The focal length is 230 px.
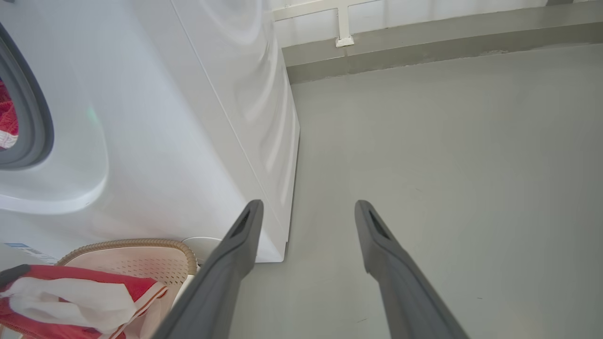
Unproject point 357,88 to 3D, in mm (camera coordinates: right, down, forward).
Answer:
(204, -365, 832)

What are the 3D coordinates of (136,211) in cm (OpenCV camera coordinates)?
(-22.7, 3.0, 31.4)

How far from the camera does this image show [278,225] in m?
0.41

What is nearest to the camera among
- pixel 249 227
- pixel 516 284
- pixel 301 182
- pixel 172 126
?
pixel 249 227

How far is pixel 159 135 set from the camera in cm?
21.4

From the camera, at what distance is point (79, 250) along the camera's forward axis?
14.97 inches

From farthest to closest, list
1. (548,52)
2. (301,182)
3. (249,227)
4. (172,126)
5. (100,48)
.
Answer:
1. (548,52)
2. (301,182)
3. (172,126)
4. (100,48)
5. (249,227)

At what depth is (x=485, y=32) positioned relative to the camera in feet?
2.56

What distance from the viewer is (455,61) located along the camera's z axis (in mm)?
818

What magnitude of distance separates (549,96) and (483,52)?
1.035ft

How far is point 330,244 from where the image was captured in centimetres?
45.3

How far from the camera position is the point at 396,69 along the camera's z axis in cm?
86.4

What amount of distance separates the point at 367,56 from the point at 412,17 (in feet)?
1.13

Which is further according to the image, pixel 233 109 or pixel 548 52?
pixel 548 52

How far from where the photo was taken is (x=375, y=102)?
75.1 centimetres

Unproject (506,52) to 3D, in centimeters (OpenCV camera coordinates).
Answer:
(73.8, -49.4, 79.2)

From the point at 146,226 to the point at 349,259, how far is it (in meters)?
0.34

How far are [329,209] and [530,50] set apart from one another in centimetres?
96.4

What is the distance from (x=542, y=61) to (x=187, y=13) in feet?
3.53

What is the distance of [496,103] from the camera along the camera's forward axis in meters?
0.63

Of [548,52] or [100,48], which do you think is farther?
[548,52]

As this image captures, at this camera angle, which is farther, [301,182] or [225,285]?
[301,182]

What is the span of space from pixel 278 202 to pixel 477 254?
1.156 ft
